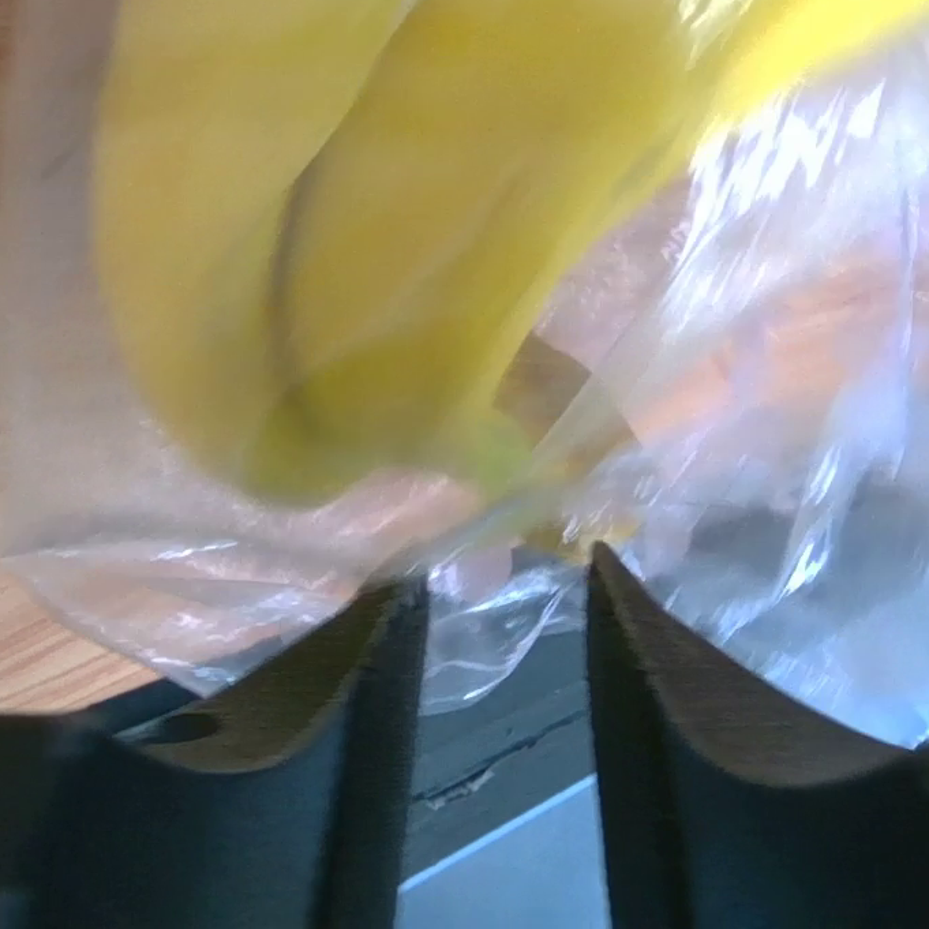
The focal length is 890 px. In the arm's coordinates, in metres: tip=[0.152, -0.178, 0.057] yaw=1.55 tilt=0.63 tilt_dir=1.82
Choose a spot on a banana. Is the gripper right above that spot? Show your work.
Banana: at (369, 169)
Going straight down, the gripper lands at: (421, 464)
Gap right in the image ≈ 0.004 m
Gap up in the image ≈ 0.051 m
Image right, in the arm's axes = (cos(yaw), sin(yaw)) = (cos(1.55), sin(1.55)) = (0.021, 1.000)
Image up, in the arm's axes = (-sin(yaw), cos(yaw)) = (-1.000, 0.021)
Move = gap right × image right + gap up × image up = 0.004 × (0.021, 1.000) + 0.051 × (-1.000, 0.021) = (-0.051, 0.005) m
Goal = tip + move = (0.152, -0.178) + (-0.051, 0.005) = (0.101, -0.173) m
Distance to move = √((-0.051)² + 0.005²) = 0.051 m
Lined up (within 0.02 m)? 0.051 ≥ 0.02, so no
